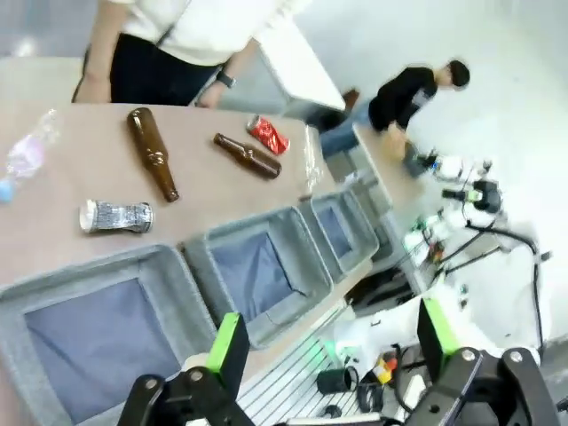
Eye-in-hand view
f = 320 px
**Question:** Can you estimate how far the surface at <432, 65> is from the patterned can @ <115, 215>?
**Answer:** Estimated: 379 cm.

**Question:** Can you estimate how far the surface at <89, 281> is from the surface at <440, 65>?
**Answer:** Estimated: 387 cm.

**Question:** Can you estimate how far the surface at <463, 116> is from the surface at <367, 23>?
**Answer:** Estimated: 144 cm.

**Question:** Can you estimate how far the surface at <39, 390> is from the surface at <194, 89>?
**Answer:** Estimated: 76 cm.

**Question:** How far into the scene is the surface at <432, 65>, counting from the camera?
**Answer:** It's roughly 312 cm from the lens.

